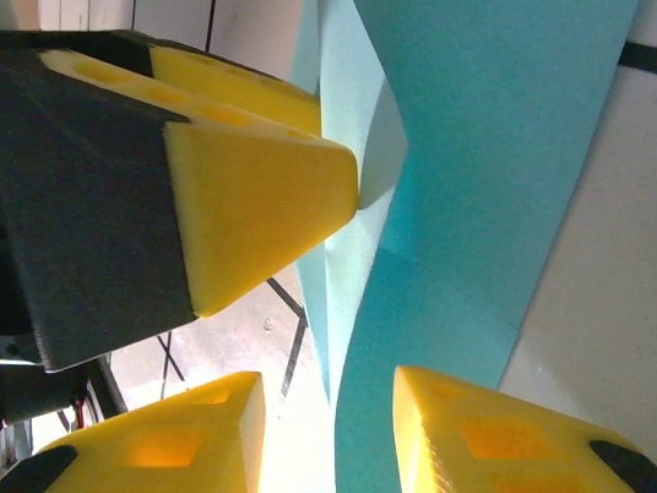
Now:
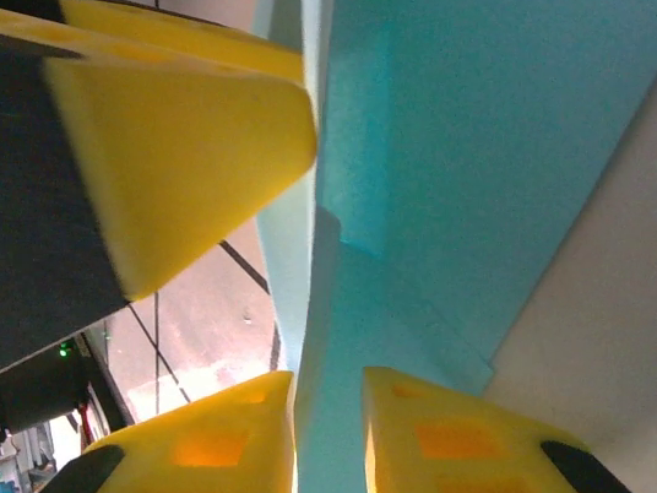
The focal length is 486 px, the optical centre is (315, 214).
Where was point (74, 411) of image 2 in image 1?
[69, 407]
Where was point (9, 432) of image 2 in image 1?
[5, 423]
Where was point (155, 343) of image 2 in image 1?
[166, 347]
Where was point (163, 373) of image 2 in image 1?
[171, 374]
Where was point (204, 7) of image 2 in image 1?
[255, 52]
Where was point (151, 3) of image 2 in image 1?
[202, 39]
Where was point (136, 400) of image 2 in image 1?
[138, 400]
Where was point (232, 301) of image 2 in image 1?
[253, 312]
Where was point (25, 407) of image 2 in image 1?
[24, 400]
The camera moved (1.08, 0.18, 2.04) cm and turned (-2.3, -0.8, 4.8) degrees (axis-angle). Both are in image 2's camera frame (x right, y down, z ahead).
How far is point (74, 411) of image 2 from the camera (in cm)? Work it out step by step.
Match in image 1: (69, 407)
Lens distortion: small
Without the rotation = (69, 407) rotated by (2.3, 0.8, -4.8) degrees = (97, 403)
Disparity in x = 97 - 74 = 23 px
Pixels from centre = 97 - 315 = -218 px
Depth = (focal length * move right - pixels from centre * move ahead) / disparity = (486 * 1.08 - (-218) * 2.04) / 23 = (524.88 - (-444.72)) / 23 = 969.6 / 23 = 42.2 cm
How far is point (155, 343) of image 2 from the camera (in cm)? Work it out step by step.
Match in image 1: (166, 347)
Lens distortion: small
Without the rotation = (166, 347) rotated by (2.3, 0.8, -4.8) degrees = (186, 337)
Disparity in x = 186 - 155 = 31 px
Pixels from centre = 186 - 315 = -129 px
Depth = (focal length * move right - pixels from centre * move ahead) / disparity = (486 * 1.08 - (-129) * 2.04) / 31 = (524.88 - (-263.16)) / 31 = 788.04 / 31 = 25.4 cm
